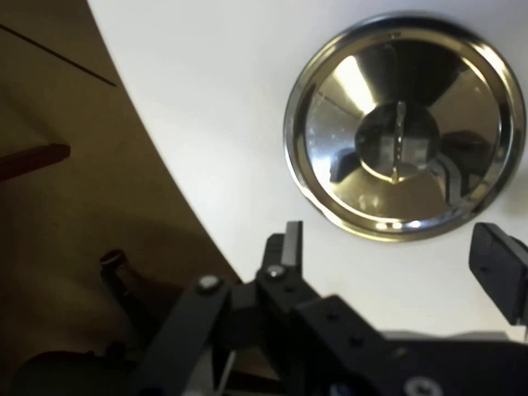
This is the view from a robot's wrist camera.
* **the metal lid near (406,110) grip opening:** 4.0 inches
